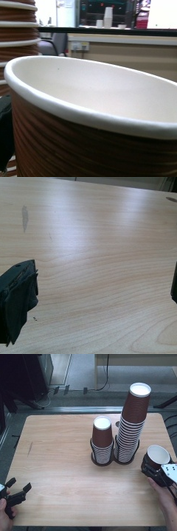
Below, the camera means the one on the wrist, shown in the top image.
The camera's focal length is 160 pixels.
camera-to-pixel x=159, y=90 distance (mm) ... 104
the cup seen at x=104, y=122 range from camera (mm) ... 44
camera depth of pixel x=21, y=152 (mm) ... 62
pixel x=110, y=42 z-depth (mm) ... 1567
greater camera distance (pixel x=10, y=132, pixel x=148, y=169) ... pixel x=10, y=132
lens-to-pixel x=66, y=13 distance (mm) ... 2019
